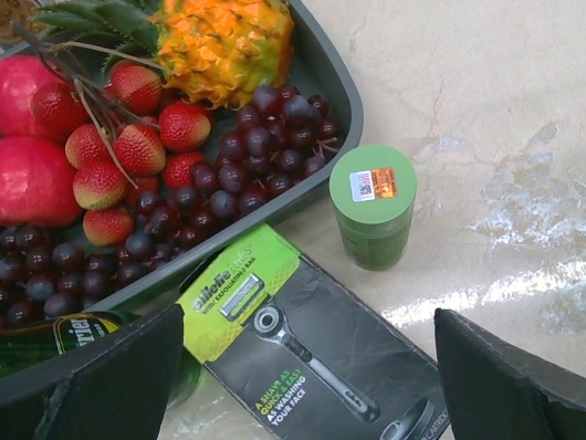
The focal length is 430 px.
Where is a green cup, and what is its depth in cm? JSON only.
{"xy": [374, 181], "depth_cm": 24.1}
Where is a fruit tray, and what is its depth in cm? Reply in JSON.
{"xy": [317, 72], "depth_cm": 36.0}
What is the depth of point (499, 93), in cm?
36.8
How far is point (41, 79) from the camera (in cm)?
33.6
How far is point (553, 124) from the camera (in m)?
0.35
